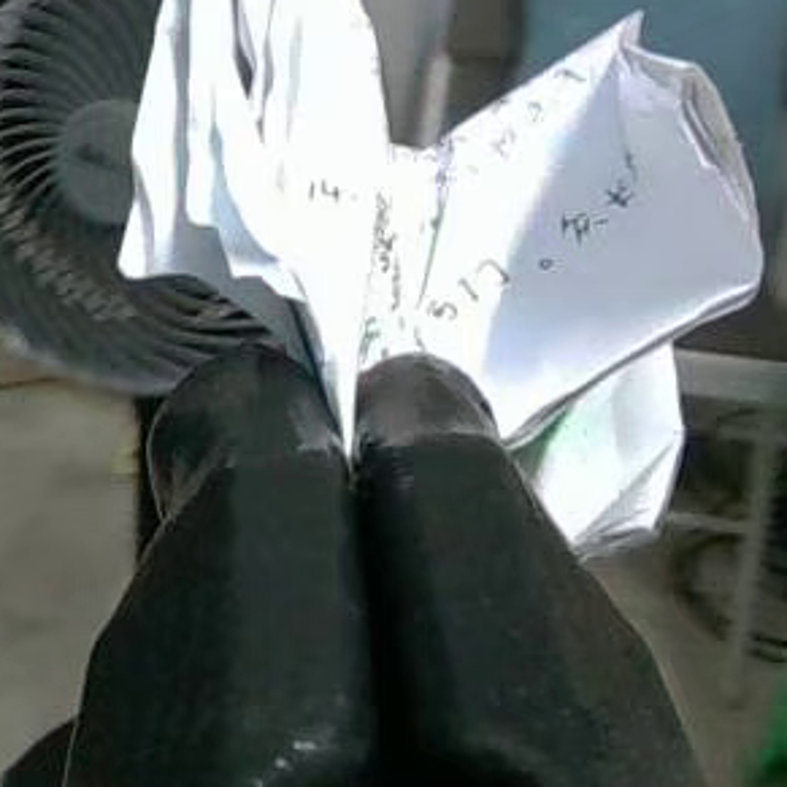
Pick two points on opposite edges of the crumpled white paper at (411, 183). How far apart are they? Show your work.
Physical size ≈ 6.2 cm
Opposite edges: (154, 42), (683, 332)
Size in the image = √((683 − 154)² + (332 − 42)²) = 603 px
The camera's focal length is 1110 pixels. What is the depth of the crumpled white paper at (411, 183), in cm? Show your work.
Depth = focal length × physical size ÷ size in the image = 1110 × 6.2 ÷ 603 = 11.4 cm
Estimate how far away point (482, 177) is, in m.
0.122
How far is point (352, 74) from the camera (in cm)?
10.7
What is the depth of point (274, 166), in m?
0.099
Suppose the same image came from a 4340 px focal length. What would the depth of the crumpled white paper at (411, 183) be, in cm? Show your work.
Depth = focal length × physical size ÷ size in the image = 4340 × 6.2 ÷ 603 = 44.6 cm
